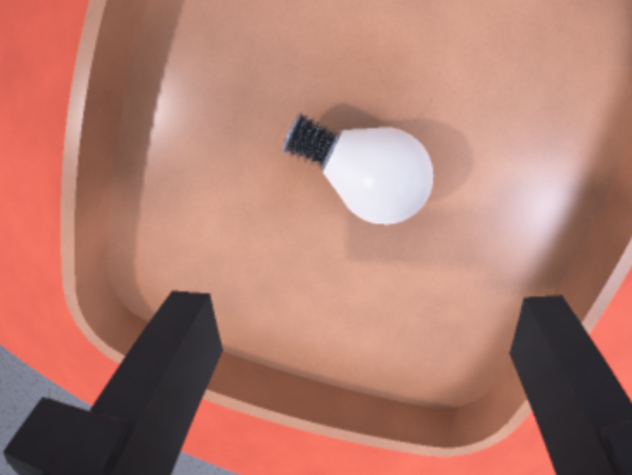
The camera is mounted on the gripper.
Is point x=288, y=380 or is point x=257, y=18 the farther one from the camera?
point x=288, y=380
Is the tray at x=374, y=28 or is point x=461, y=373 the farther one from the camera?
point x=461, y=373
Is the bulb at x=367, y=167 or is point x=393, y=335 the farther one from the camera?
point x=393, y=335
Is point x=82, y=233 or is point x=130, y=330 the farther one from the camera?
point x=130, y=330
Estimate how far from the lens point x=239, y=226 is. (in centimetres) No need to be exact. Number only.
15
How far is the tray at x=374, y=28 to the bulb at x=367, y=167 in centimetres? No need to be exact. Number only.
5
